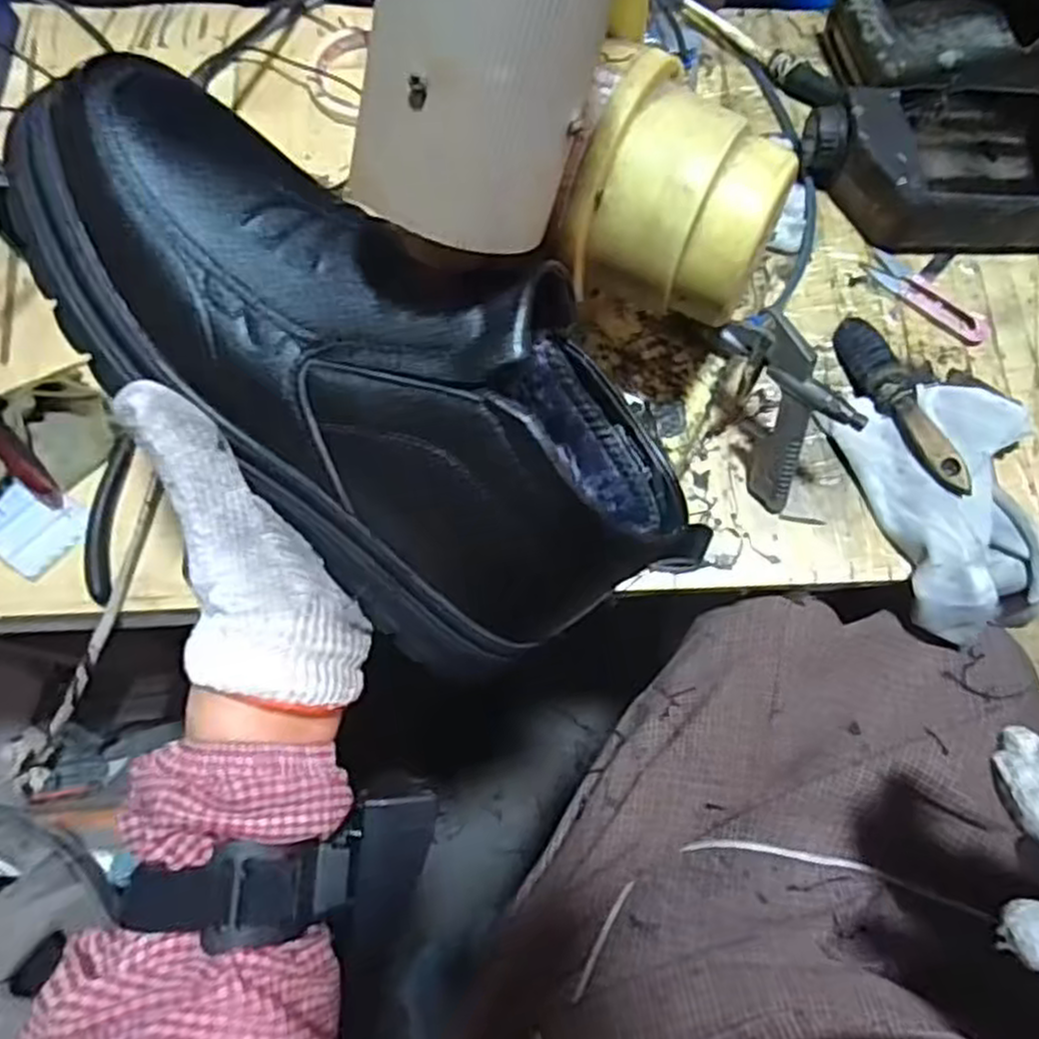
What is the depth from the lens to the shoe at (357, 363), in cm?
30.9
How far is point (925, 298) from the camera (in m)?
0.559
